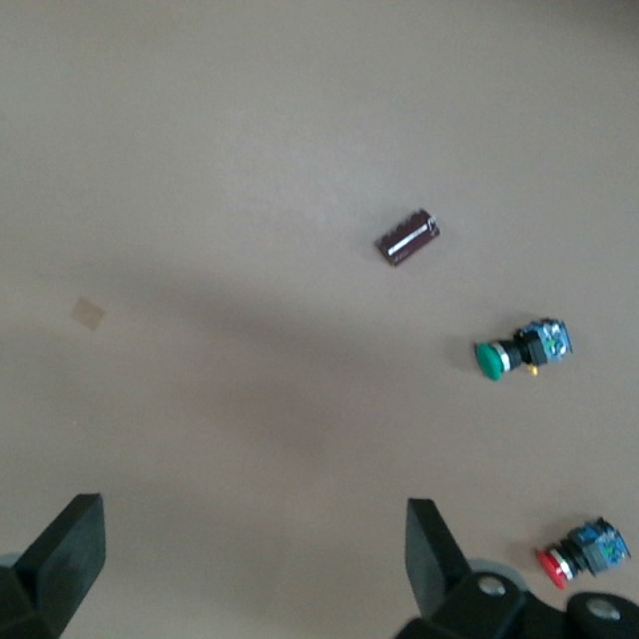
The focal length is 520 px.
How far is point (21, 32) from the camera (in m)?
0.47
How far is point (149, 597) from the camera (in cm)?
55.8
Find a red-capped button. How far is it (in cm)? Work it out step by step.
Location: (582, 551)
Opposite edges: (546, 572), (621, 534)
Size in pixels = sqrt((621 - 546)^2 + (572 - 534)^2) = 84 px
Physical size ≈ 8.1 cm
Depth = focal length * physical size / size in pixels = 520 * 8.1 / 84 = 50.1 cm
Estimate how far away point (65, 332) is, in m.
0.52
